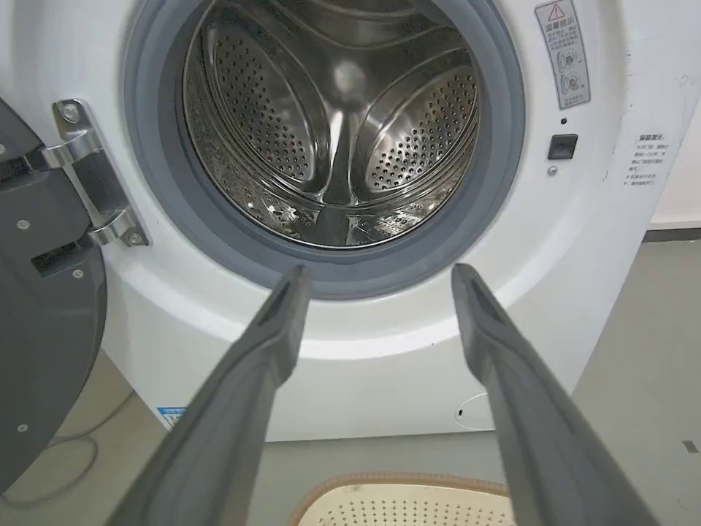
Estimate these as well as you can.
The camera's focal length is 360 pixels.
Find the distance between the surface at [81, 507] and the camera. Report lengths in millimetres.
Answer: 576
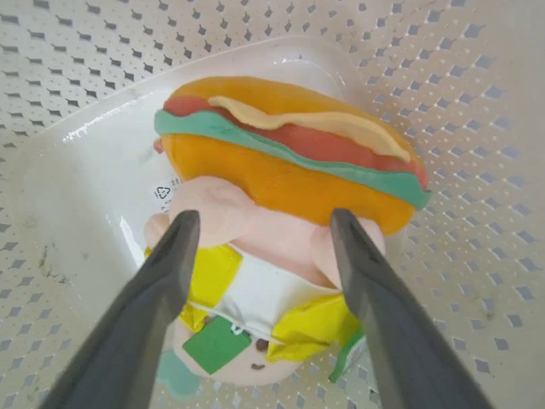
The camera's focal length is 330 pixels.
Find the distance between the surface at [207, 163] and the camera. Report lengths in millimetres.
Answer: 150
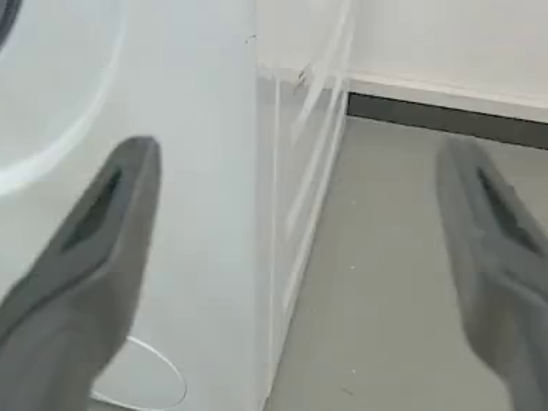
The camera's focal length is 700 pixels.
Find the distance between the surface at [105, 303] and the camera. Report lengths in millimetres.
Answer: 87
